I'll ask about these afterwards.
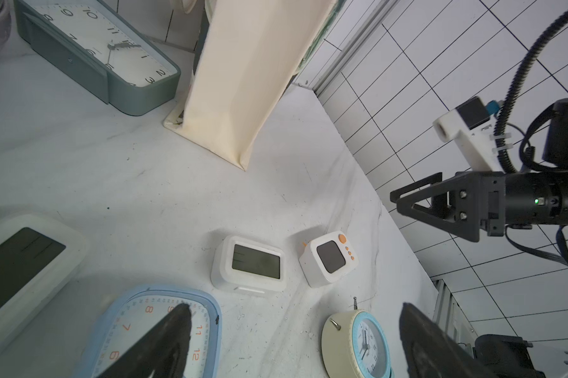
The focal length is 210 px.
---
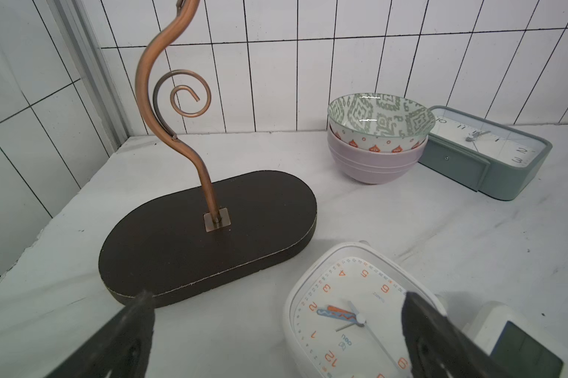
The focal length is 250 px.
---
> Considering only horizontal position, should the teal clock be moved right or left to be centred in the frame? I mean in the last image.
left
